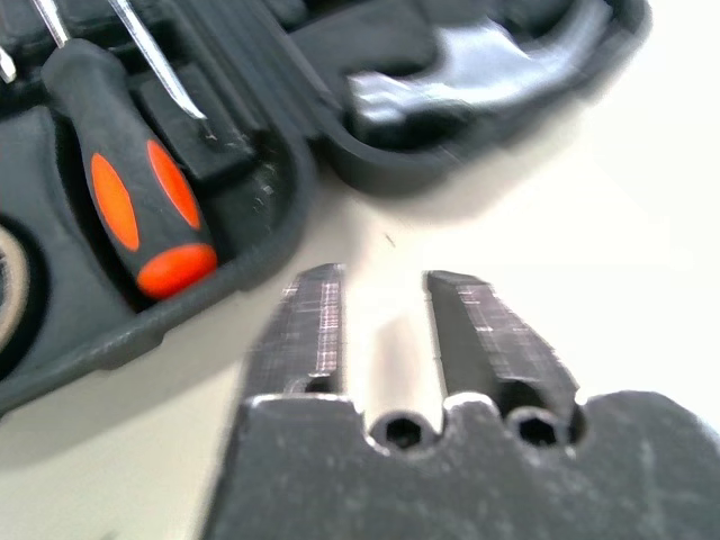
The distance from the camera to the screwdriver handle seen at (136, 204) is 5.0 inches.
The point at (113, 433) is at a depth of 4.6 inches.
The camera depth at the point at (289, 258) is 5.3 inches.
From the lens, the point at (325, 496) is about 1.9 inches away.
Comparing the point at (656, 38) with the point at (483, 401), the object at greater depth is the point at (656, 38).
The camera sees the point at (603, 307) at a depth of 5.3 inches.
